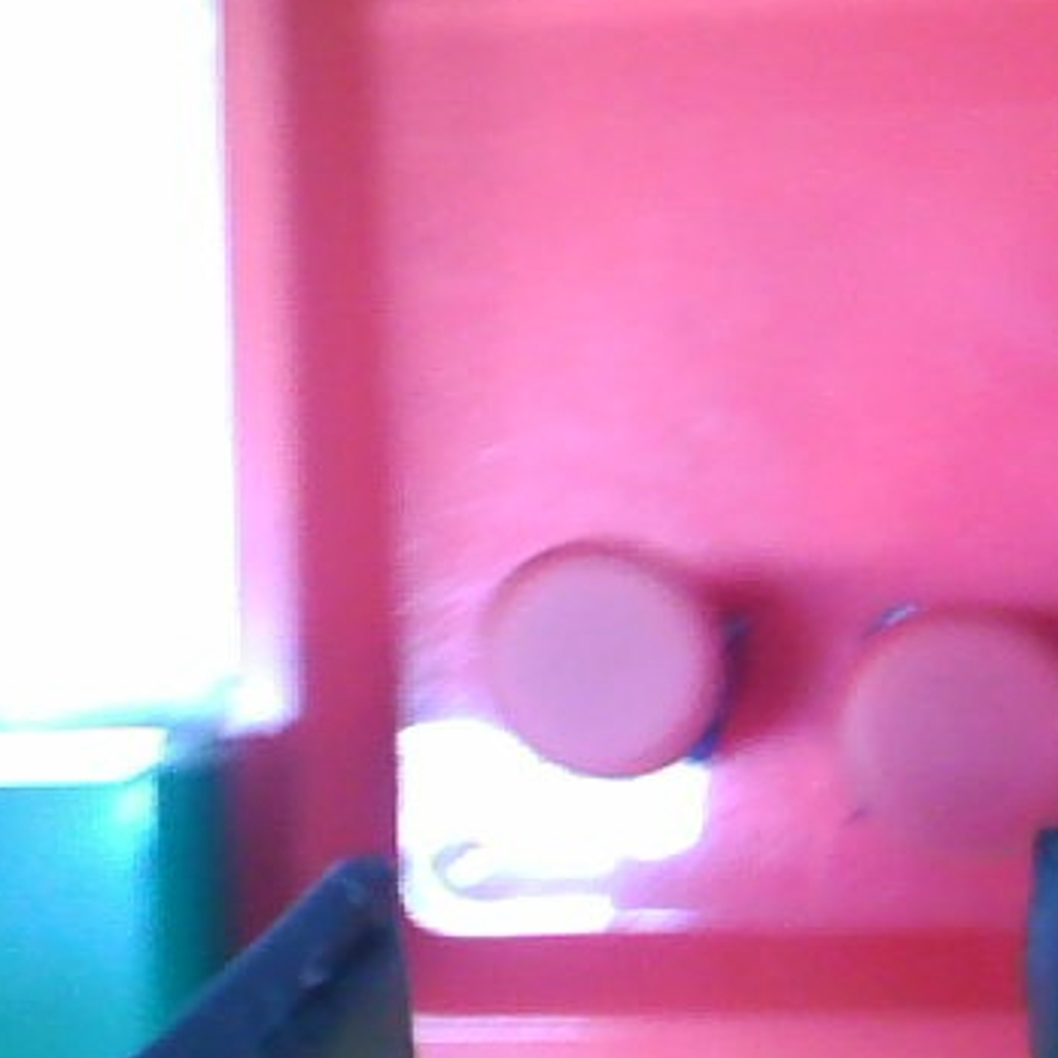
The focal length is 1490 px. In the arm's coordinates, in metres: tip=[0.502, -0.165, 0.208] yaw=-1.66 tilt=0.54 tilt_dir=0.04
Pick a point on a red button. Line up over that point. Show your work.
Red button: at (600, 639)
Spot straight below the gripper: (809, 869)
Error right in the image ≈ -0.027 m
Error up in the image ≈ 0.038 m
Image right, in the arm's axes = (cos(yaw), sin(yaw)) = (cos(-1.66), sin(-1.66)) = (-0.089, -0.996)
Image up, in the arm's axes = (-sin(yaw), cos(yaw)) = (0.996, -0.089)
Move = error right × image right + error up × image up = -0.027 × (-0.089, -0.996) + 0.038 × (0.996, -0.089) = (0.040, 0.024) m
Target = tip + move = (0.502, -0.165) + (0.040, 0.024) = (0.542, -0.141) m
Length of the move = √(0.040² + 0.024²) = 0.047 m
Lined up before the move (within 0.02 m)? 0.047 ≥ 0.02, so no
